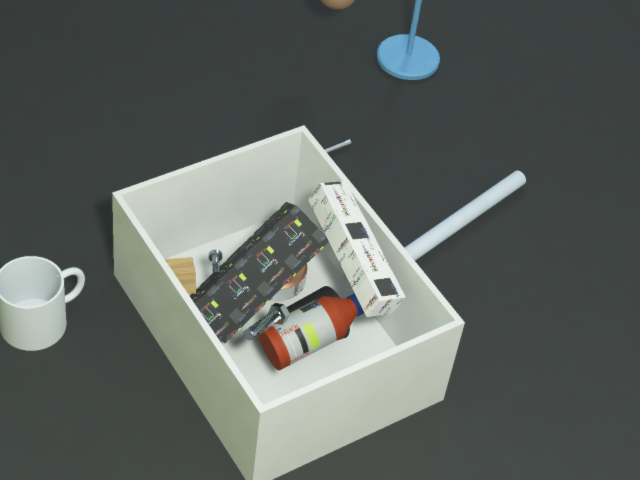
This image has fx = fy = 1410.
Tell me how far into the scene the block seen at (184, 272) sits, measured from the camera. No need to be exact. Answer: approximately 1.9 m
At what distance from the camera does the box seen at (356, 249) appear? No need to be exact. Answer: approximately 1.8 m
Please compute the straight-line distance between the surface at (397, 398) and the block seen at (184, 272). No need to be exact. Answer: approximately 0.3 m
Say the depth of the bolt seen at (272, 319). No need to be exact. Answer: approximately 1.8 m
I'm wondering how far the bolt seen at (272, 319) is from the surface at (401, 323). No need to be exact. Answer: approximately 0.2 m
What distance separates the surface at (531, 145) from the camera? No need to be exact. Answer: approximately 2.3 m
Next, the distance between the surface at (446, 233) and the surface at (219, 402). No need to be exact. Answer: approximately 0.5 m
